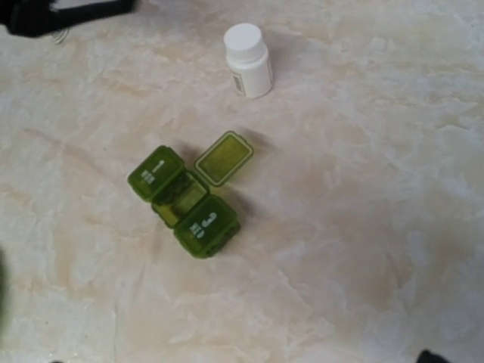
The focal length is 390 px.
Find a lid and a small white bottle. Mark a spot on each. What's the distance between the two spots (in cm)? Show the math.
Lid: at (231, 151), depth ≈ 28.3 cm
Small white bottle: at (247, 52), depth ≈ 27.6 cm
Offset across the image ≈ 7.4 cm
Depth offset = 28.3 - 27.6 = 0.7 cm
Distance = √(offset across the image² + depth offset²) = √(7.4² + 0.7²) = 7.4 cm
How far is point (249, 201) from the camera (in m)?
0.287
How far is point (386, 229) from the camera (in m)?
0.259
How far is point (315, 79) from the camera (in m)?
0.321
